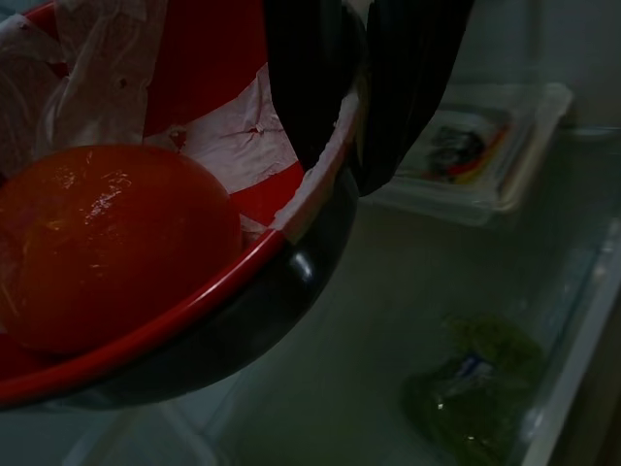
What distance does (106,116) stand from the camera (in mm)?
144

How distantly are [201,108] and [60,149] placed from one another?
51 millimetres

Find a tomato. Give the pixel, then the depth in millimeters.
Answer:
[107, 243], 88 millimeters

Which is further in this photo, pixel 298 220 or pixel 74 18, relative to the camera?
pixel 74 18

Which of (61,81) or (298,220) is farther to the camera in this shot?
(61,81)

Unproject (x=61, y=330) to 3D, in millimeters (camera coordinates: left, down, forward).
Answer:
(57, 23, 89)

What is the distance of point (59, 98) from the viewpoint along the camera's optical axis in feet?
0.454

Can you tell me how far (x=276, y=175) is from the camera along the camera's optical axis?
12.4cm

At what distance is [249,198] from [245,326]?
0.200ft

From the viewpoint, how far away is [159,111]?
0.486ft

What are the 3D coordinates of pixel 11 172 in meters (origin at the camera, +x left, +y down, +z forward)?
(0.103, -0.020, 0.135)

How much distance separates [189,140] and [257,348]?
93 millimetres

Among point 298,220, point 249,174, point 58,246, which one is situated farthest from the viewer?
point 249,174

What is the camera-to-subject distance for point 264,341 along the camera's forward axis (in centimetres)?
8.2

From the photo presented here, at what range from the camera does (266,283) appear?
0.208ft

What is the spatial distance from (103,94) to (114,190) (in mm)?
68

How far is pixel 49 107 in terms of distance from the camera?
0.453ft

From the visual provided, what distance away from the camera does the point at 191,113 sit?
0.482 feet
